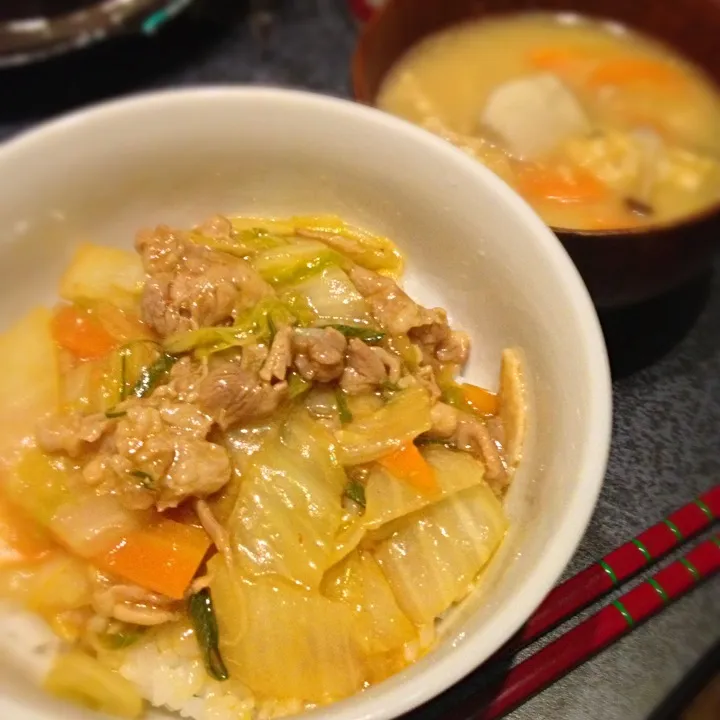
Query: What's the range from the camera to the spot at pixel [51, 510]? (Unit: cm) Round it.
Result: 30 cm or so.
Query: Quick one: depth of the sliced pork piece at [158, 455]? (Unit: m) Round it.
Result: Roughly 0.29 m.
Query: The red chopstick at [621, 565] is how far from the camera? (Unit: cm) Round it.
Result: Approximately 34 cm.
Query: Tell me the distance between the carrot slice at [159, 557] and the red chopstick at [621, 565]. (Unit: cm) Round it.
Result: Straight line: 13 cm.
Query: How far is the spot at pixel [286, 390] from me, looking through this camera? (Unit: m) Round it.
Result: That's 0.31 m.
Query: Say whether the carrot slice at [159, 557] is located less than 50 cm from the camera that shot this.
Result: Yes
